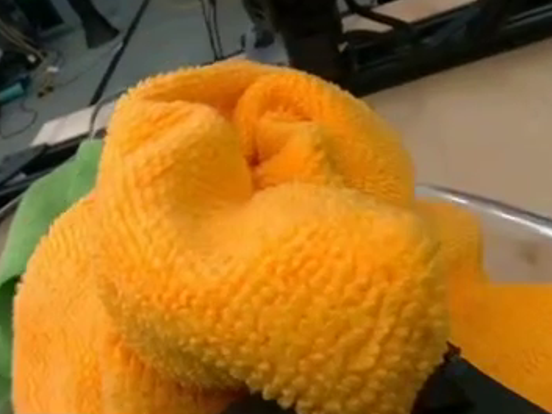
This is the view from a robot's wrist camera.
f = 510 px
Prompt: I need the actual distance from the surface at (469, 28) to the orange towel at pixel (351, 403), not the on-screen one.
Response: 1.4 feet

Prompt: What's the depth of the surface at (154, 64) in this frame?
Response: 10.4 feet

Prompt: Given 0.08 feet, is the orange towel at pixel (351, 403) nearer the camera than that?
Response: no

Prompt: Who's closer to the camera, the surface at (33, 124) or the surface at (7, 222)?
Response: the surface at (7, 222)

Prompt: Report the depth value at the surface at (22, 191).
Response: 1.8 feet

